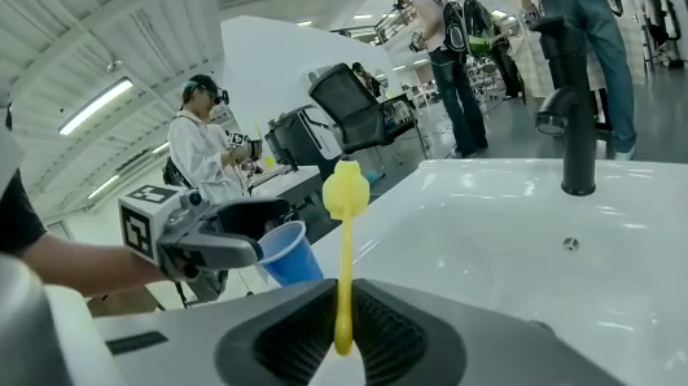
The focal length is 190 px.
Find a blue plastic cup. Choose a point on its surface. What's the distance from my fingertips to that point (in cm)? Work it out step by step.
Where the fingertips would meet: pixel (334, 275), depth ≈ 10.7 cm
Blue plastic cup: pixel (289, 262), depth ≈ 19.8 cm
Ahead = object depth - fingertip depth = 19.8 - 10.7 = 9.1 cm
Right of the fingertips ≈ -5.4 cm
Down from the fingertips ≈ 3.2 cm
Straight-line distance = √(ahead² + right² + down²) = √(9.1² + (-5.4)² + 3.2²) = 11.1 cm
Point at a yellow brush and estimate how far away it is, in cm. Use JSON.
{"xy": [347, 188], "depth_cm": 15.1}
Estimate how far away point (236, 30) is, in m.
2.573
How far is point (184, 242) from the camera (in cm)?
15.3
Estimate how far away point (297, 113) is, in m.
2.429
